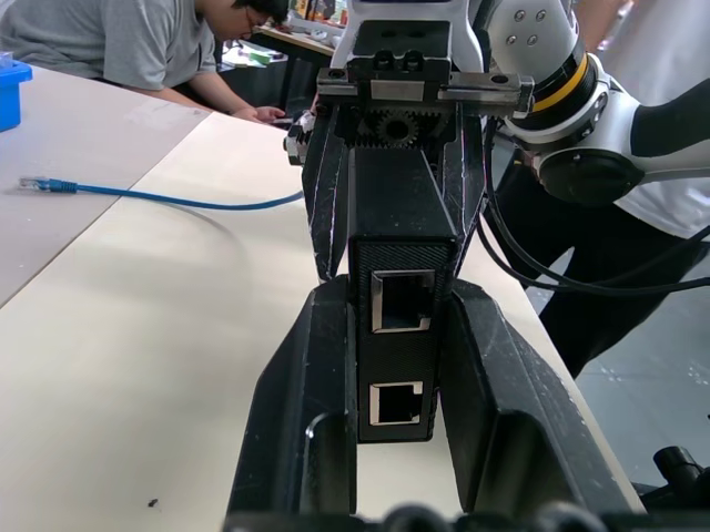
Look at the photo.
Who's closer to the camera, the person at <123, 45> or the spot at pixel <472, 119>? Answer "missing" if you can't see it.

the spot at pixel <472, 119>

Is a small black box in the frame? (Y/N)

Y

